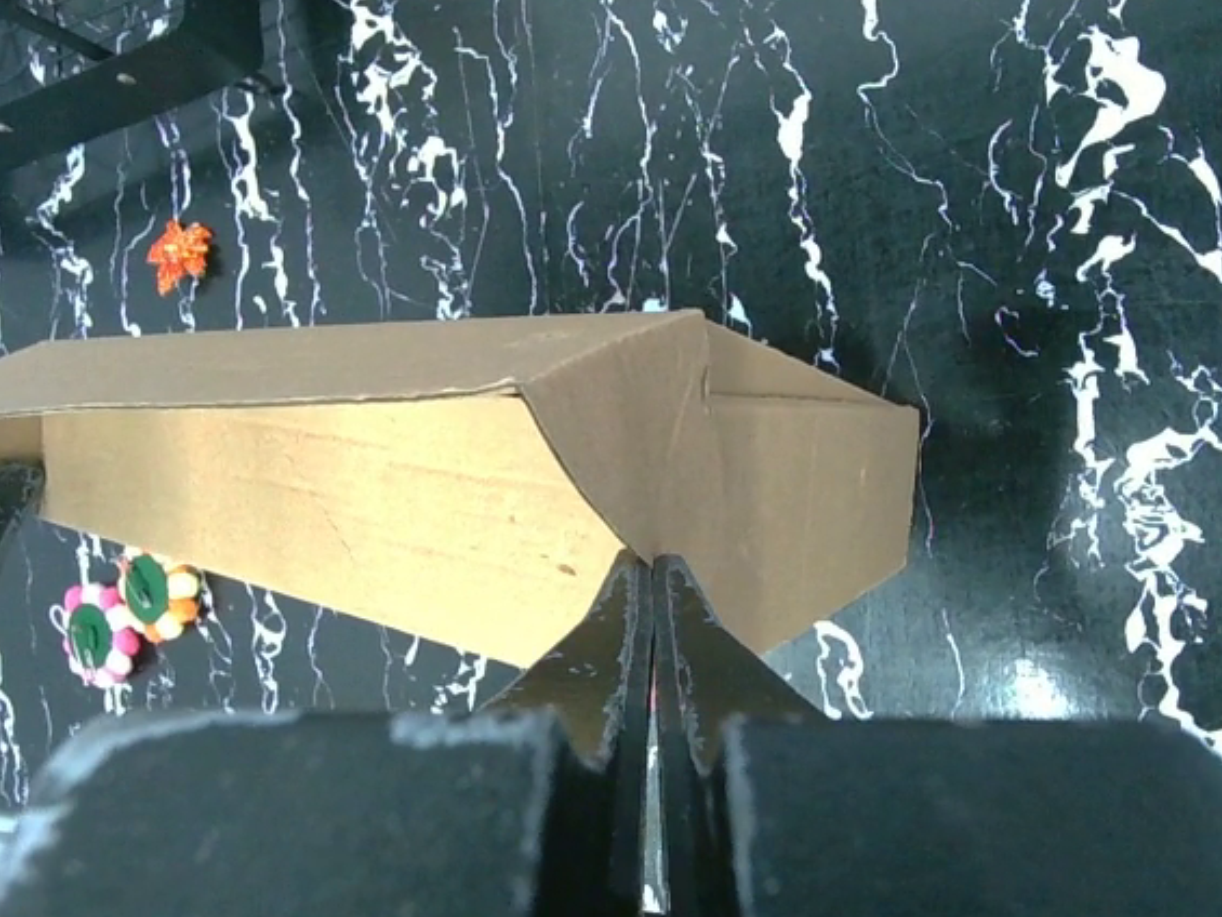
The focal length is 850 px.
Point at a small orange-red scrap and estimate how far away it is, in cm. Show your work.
Position in the image: (180, 251)
Edges: (172, 290), (182, 228)
Span in pixels = sqrt((182 - 172)**2 + (290 - 228)**2) = 63 px
True span ~ 3.8 cm
Distance from the camera = focal length * true span / span in pixels = 850 * 3.8 / 63 = 51.3 cm
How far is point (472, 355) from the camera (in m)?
0.148
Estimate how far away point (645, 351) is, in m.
0.143
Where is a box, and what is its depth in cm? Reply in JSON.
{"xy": [444, 483], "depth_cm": 23.5}
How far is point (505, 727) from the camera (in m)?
0.036
